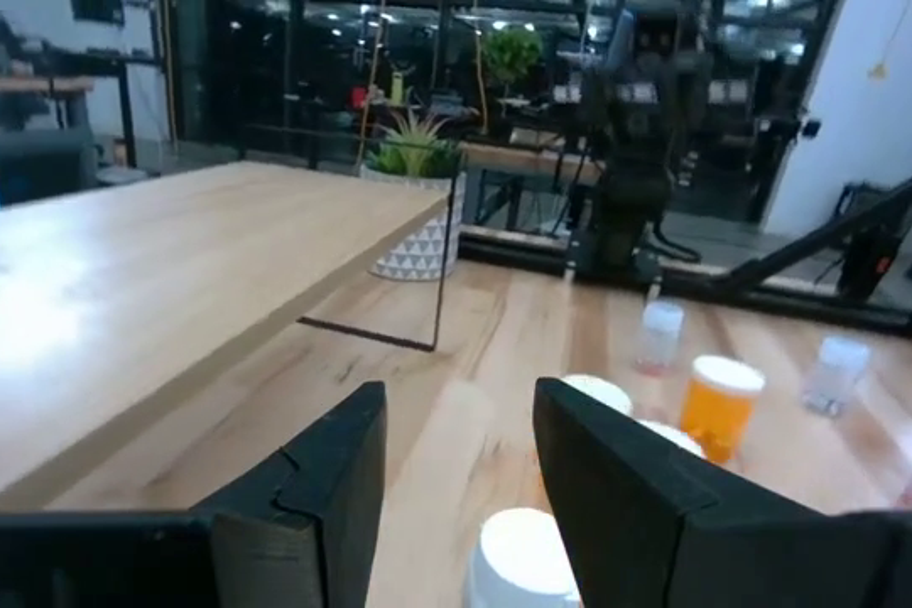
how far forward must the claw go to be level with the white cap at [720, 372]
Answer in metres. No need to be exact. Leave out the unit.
0.24
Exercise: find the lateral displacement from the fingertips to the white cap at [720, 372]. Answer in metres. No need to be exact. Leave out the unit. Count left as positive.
-0.20
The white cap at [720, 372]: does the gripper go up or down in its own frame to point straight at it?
down
